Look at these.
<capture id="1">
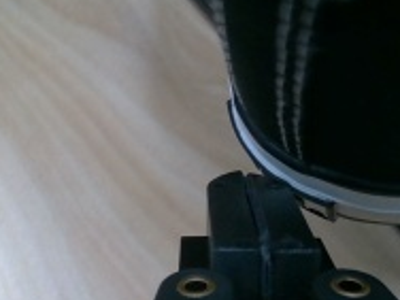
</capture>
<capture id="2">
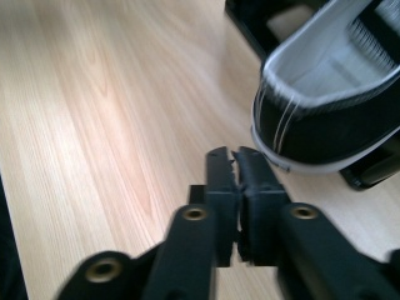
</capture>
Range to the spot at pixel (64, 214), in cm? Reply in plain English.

The z-distance from the camera to the spot at pixel (64, 214) is 26.1 cm.

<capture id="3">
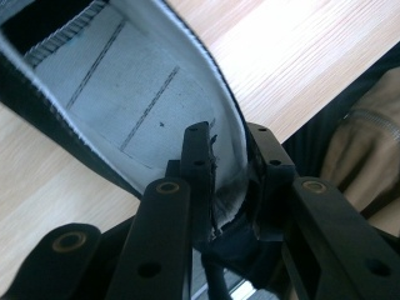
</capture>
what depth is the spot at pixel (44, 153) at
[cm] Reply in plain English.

From where the picture was taken, the spot at pixel (44, 153) is about 14.8 cm away.

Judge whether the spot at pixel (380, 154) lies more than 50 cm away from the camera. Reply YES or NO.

NO

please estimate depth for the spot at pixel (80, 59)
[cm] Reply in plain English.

The z-distance from the camera to the spot at pixel (80, 59) is 10.7 cm.

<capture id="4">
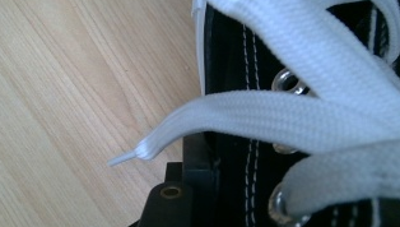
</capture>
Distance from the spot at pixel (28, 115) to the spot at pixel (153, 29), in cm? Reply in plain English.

Going straight from the spot at pixel (153, 29) to the spot at pixel (28, 115) covers 7.7 cm.

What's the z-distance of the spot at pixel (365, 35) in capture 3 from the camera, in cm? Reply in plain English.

The spot at pixel (365, 35) in capture 3 sits 18.2 cm from the camera.

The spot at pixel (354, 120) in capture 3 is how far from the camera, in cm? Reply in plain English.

Seen from the camera, the spot at pixel (354, 120) in capture 3 lies at a depth of 27.1 cm.

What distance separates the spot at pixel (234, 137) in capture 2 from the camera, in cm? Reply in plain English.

Looking through the camera, the spot at pixel (234, 137) in capture 2 is about 28.1 cm away.

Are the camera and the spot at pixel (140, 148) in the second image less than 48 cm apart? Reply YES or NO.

YES

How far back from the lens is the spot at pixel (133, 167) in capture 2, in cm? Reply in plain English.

The spot at pixel (133, 167) in capture 2 appears at a camera distance of 27.5 cm.

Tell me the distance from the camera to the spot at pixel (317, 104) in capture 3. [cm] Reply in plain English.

The estimated depth of the spot at pixel (317, 104) in capture 3 from the camera is 18.8 cm.

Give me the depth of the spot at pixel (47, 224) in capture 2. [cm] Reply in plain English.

Looking through the camera, the spot at pixel (47, 224) in capture 2 is about 25.9 cm away.

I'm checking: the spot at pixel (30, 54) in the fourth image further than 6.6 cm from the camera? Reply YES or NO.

YES

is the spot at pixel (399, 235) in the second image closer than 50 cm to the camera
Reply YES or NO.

YES

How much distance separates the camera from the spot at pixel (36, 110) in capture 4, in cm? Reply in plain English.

The camera depth at the spot at pixel (36, 110) in capture 4 is 13.8 cm.

